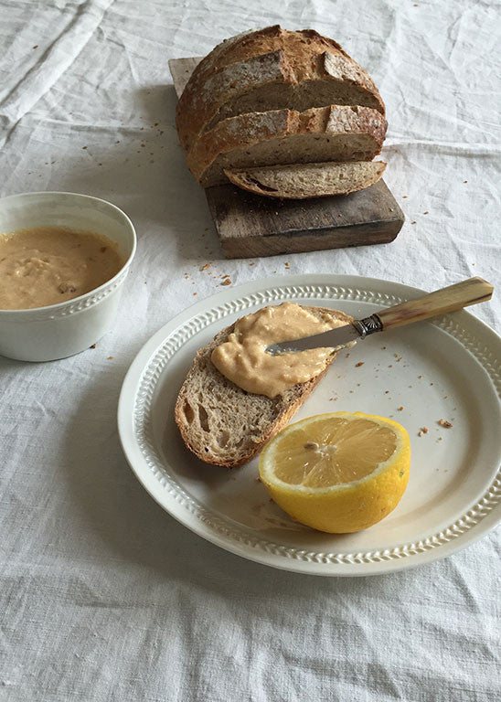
The front-to-back separation from the lemon half at (338, 469) back to the butter knife at (394, 317) is 0.101 m.
Relative to the camera, the wooden cutting board at (293, 218) sits at a depth of 0.667 m.
The range from the camera to the sliced bread loaf at (271, 79) is 0.659 m.
The distance from the camera to pixel (452, 437) is 0.541 m.
In the comparison between pixel (133, 420) and pixel (195, 254), the closer to the camera is pixel (133, 420).
From the look of it, pixel (19, 122) is 0.786 m from the camera.
